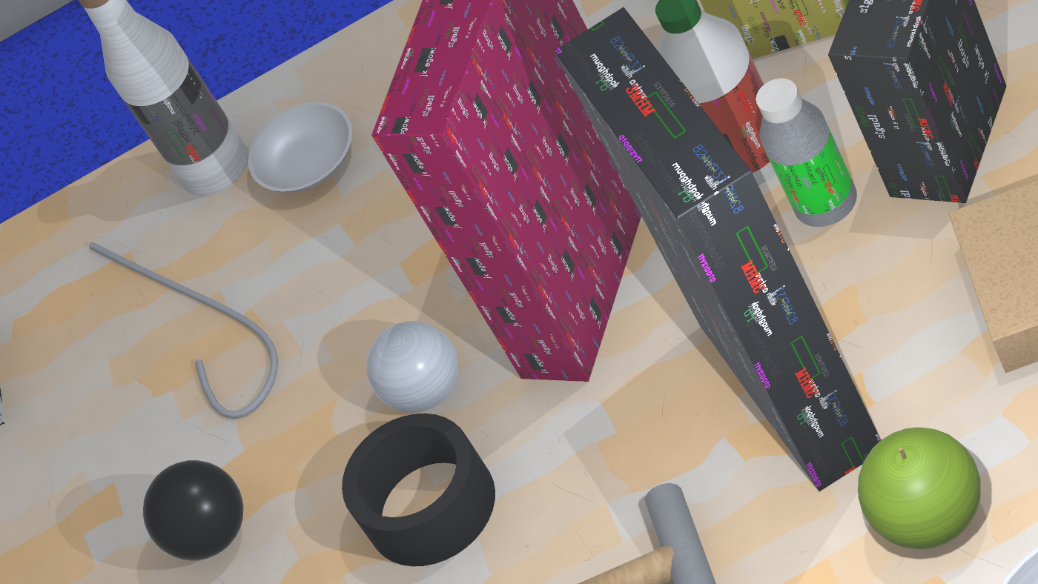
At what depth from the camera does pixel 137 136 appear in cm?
359.4

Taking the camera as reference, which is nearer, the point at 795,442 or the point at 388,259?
the point at 795,442

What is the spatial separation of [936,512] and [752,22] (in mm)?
492

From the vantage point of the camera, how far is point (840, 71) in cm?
227.2

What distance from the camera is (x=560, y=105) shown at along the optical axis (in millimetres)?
2322

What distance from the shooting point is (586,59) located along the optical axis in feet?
6.971

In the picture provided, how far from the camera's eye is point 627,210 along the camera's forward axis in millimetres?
2431

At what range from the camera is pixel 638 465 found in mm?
2318

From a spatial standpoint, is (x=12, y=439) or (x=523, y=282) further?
(x=12, y=439)

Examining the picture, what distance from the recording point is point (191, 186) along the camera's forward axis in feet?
8.610

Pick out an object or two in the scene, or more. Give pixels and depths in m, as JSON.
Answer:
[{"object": "box", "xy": [920, 91], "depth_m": 2.259}]

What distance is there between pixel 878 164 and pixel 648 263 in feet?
0.626

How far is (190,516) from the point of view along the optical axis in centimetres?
235.3

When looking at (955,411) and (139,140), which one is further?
(139,140)

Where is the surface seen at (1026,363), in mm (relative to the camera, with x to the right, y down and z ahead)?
(346, 49, 2249)

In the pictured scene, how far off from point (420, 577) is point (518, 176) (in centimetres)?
29.5

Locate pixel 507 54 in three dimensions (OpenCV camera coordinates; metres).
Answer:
(-0.008, -0.162, 2.246)

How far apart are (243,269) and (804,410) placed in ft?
1.844
